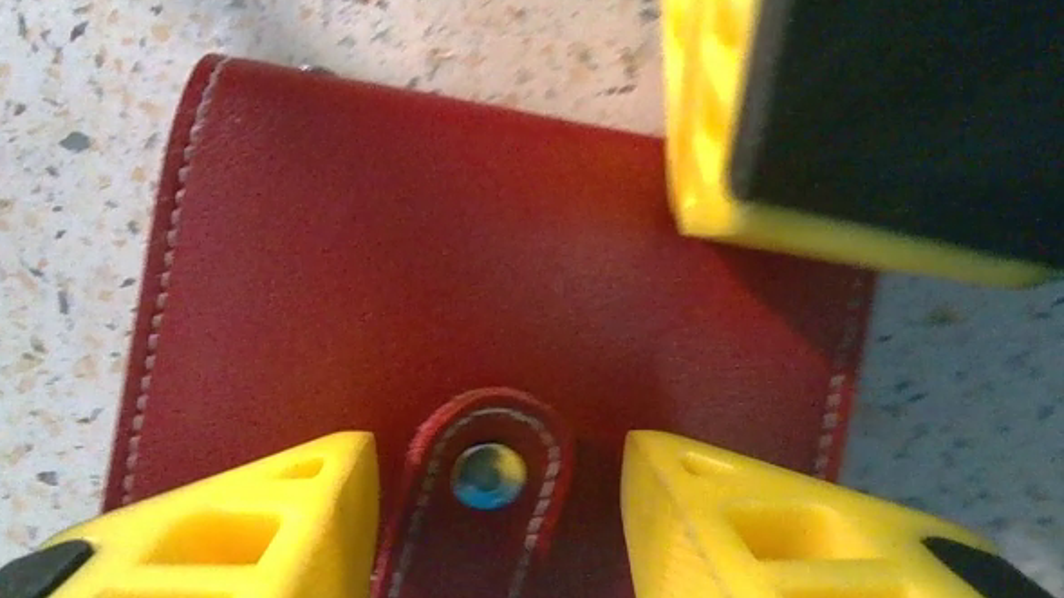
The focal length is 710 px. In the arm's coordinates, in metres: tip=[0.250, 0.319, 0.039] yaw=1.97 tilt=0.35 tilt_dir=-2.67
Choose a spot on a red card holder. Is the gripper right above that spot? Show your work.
Red card holder: pixel (443, 277)
Going straight down, the gripper lands at: (499, 448)
Gap right in the picture ≈ -0.007 m
Gap up in the picture ≈ 0.024 m
Picture right, in the arm's axes = (cos(yaw), sin(yaw)) = (cos(1.97), sin(1.97)) = (-0.389, 0.921)
Picture up, in the arm's axes = (-sin(yaw), cos(yaw)) = (-0.921, -0.389)
Move = gap right × picture right + gap up × picture up = -0.007 × (-0.389, 0.921) + 0.024 × (-0.921, -0.389) = (-0.019, -0.016) m
New position = tip + move = (0.250, 0.319) + (-0.019, -0.016) = (0.231, 0.303) m
Distance to move = √((-0.019)² + (-0.016)²) = 0.025 m
Lined up (within 0.02 m)? 0.025 ≥ 0.02, so no
